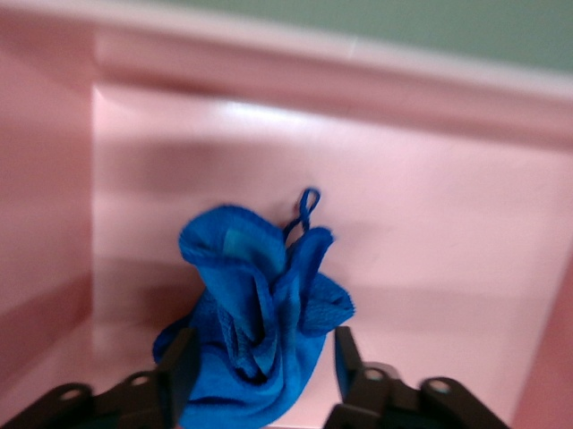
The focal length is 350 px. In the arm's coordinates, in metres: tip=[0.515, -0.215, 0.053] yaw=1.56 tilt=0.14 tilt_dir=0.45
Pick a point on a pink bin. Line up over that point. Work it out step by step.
Pink bin: at (430, 232)
Spot straight below the gripper: (265, 333)
Gap right in the image ≈ 0.104 m
Gap up in the image ≈ 0.035 m
Image right, in the arm's axes = (cos(yaw), sin(yaw)) = (cos(1.56), sin(1.56)) = (0.011, 1.000)
Image up, in the arm's axes = (-sin(yaw), cos(yaw)) = (-1.000, 0.011)
Move = gap right × image right + gap up × image up = 0.104 × (0.011, 1.000) + 0.035 × (-1.000, 0.011) = (-0.034, 0.104) m
New position = tip + move = (0.515, -0.215) + (-0.034, 0.104) = (0.481, -0.111) m
Distance to move = √((-0.034)² + 0.104²) = 0.109 m
Lined up already (within 0.02 m)? 0.109 ≥ 0.02, so no
